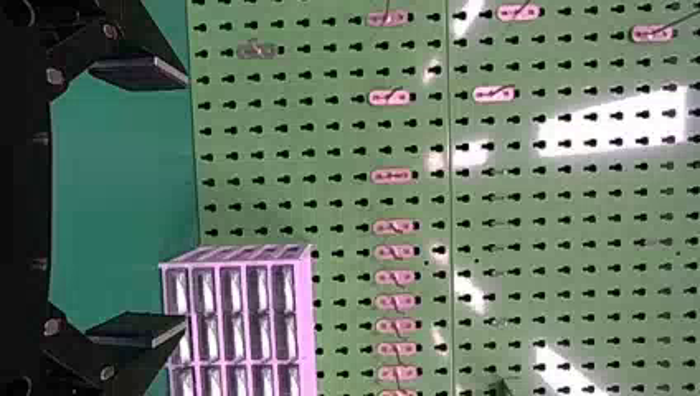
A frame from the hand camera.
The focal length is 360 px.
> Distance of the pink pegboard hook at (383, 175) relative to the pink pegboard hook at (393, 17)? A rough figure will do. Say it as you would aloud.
Twelve inches.
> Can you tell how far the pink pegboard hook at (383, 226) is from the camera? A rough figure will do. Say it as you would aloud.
Twenty-eight inches.
